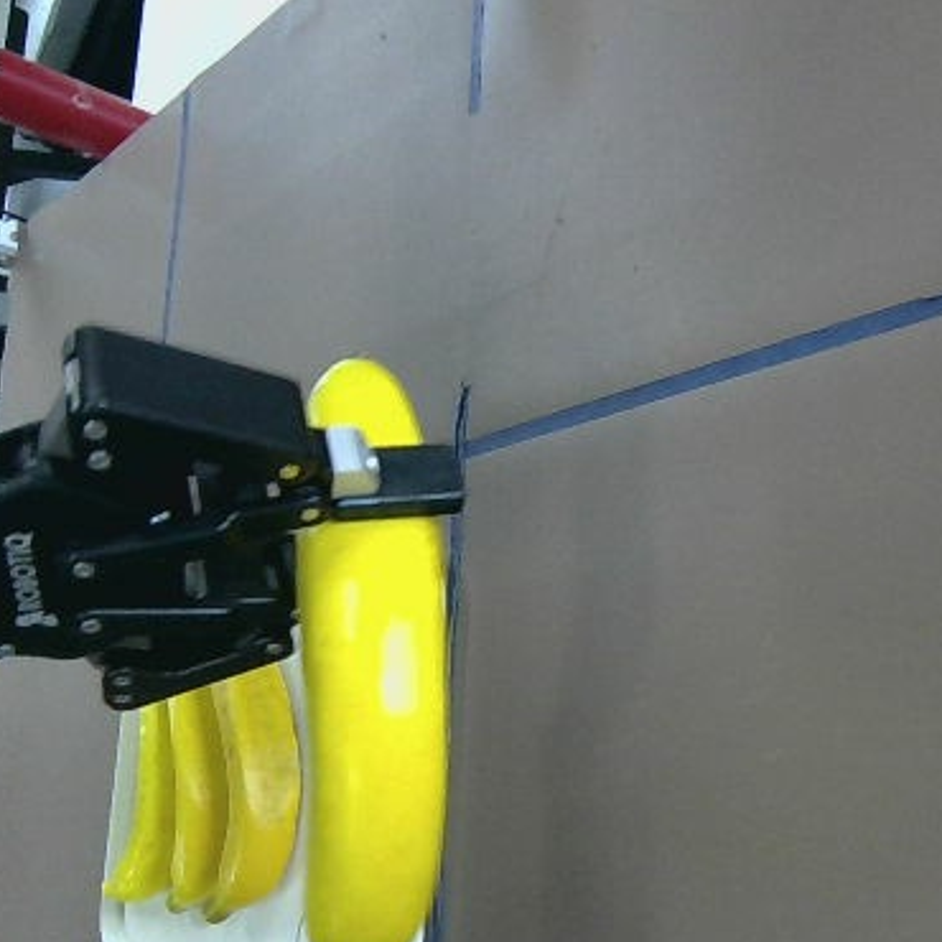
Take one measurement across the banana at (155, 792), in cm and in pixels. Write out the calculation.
Actual size ≈ 12.2 cm
Opposite edges: (133, 900), (169, 729)
Size in the image = sqrt((169 - 133)^2 + (900 - 729)^2) = 175 px
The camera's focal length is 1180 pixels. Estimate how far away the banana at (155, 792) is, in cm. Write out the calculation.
Depth = focal length * actual size / size in the image = 1180 * 12.2 / 175 = 82.3 cm
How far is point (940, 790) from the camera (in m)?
0.420
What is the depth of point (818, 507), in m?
0.477
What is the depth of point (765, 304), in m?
0.513
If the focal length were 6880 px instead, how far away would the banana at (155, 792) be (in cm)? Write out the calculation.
Depth = focal length * actual size / size in the image = 6880 * 12.2 / 175 = 479.6 cm
